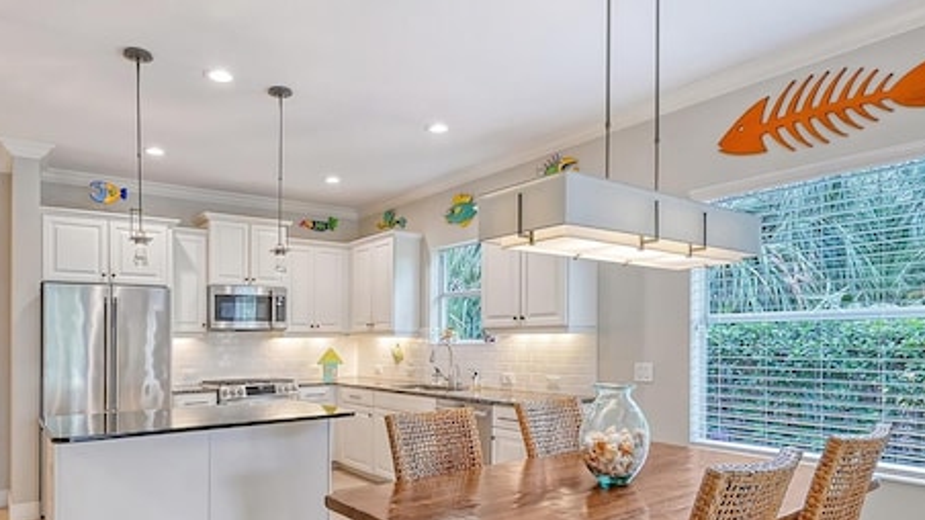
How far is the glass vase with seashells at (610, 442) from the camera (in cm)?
220.3
